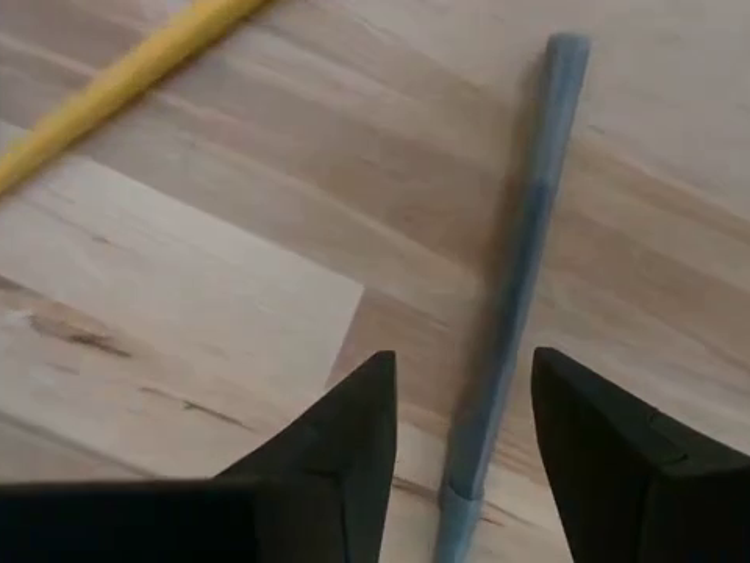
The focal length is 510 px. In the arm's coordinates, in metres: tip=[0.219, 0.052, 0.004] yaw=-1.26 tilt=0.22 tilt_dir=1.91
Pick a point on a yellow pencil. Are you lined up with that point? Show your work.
Yellow pencil: pixel (32, 150)
Spot straight below the gripper: (473, 337)
Gap right in the image ~ -0.109 m
Gap up in the image ~ 0.043 m
Image right, in the arm's axes = (cos(yaw), sin(yaw)) = (cos(-1.26), sin(-1.26)) = (0.306, -0.952)
Image up, in the arm's axes = (-sin(yaw), cos(yaw)) = (0.952, 0.306)
Move = gap right * image right + gap up * image up = -0.109 * (0.306, -0.952) + 0.043 * (0.952, 0.306) = (0.008, 0.117) m
New position = tip + move = (0.219, 0.052) + (0.008, 0.117) = (0.227, 0.169) m
Length of the move = sqrt(0.008**2 + 0.117**2) = 0.117 m
Lined up (within 0.02 m)? 0.117 >= 0.02, so no
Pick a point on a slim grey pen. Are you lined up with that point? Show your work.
Slim grey pen: pixel (478, 416)
Spot straight below the gripper: (473, 337)
Gap right in the image ~ 0.002 m
Gap up in the image ~ -0.022 m
Image right, in the arm's axes = (cos(yaw), sin(yaw)) = (cos(-1.26), sin(-1.26)) = (0.306, -0.952)
Image up, in the arm's axes = (-sin(yaw), cos(yaw)) = (0.952, 0.306)
Move = gap right * image right + gap up * image up = 0.002 * (0.306, -0.952) + (-0.022) * (0.952, 0.306) = (-0.020, -0.009) m
New position = tip + move = (0.219, 0.052) + (-0.020, -0.009) = (0.199, 0.043) m
Length of the move = sqrt((-0.020)**2 + (-0.009)**2) = 0.022 m
Lined up (within 0.02 m)? 0.022 >= 0.02, so no
